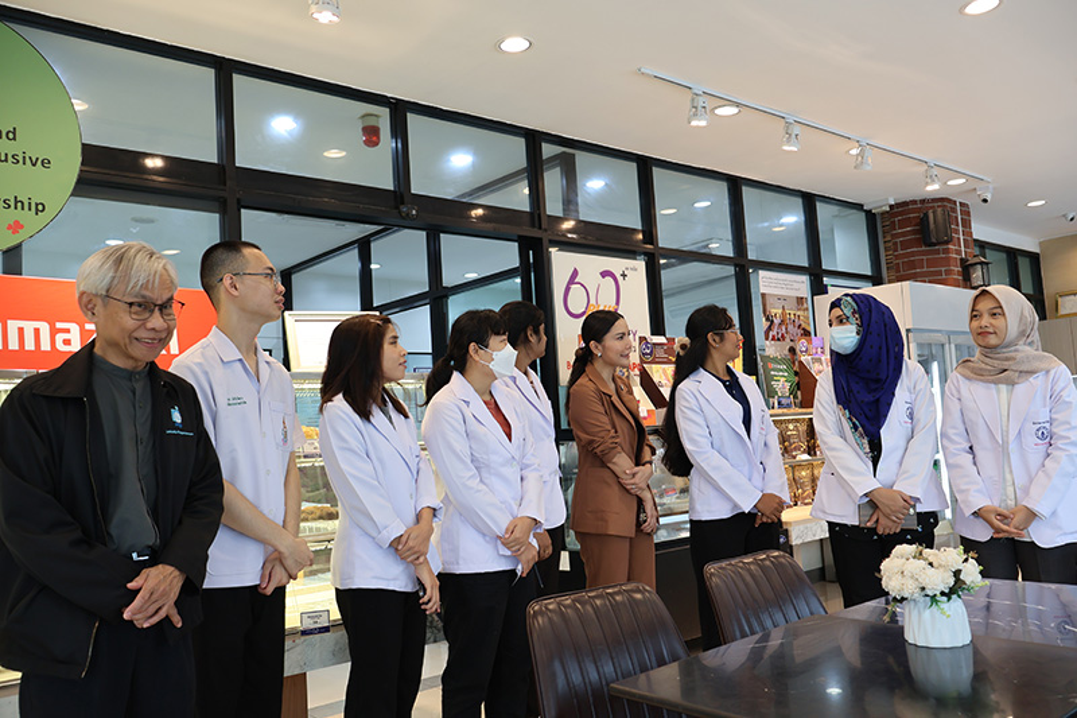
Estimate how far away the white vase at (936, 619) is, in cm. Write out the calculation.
Edge pixels: (904, 622), (969, 622)
Physical size ≈ 14.8 cm
Apparent size = 969 - 904 = 65 px
Focal length ≈ 850 px
Depth = focal length × physical size / apparent size = 850 × 14.8 / 65 = 193.5 cm
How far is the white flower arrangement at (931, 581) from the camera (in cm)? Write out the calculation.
Edge pixels: (878, 573), (983, 582)
Physical size ≈ 24.0 cm
Apparent size = √((983 - 878)² + (582 - 573)²) = 105 px
Depth = focal length × physical size / apparent size = 850 × 24.0 / 105 = 194.3 cm
